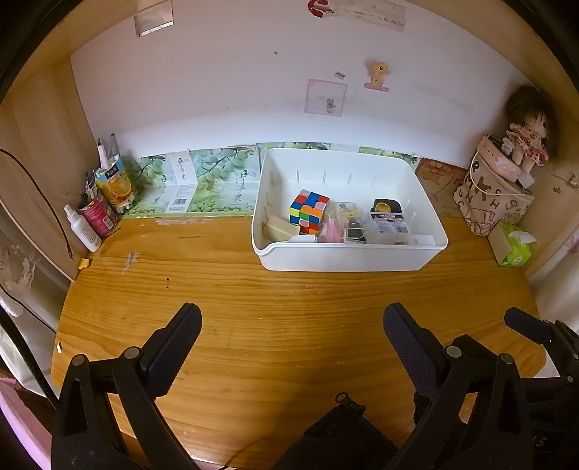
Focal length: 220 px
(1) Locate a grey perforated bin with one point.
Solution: There isn't a grey perforated bin in this view.
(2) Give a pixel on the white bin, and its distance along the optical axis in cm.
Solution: (x=347, y=259), 31.8 centimetres
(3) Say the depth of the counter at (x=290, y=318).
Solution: It's about 31.4 centimetres away.
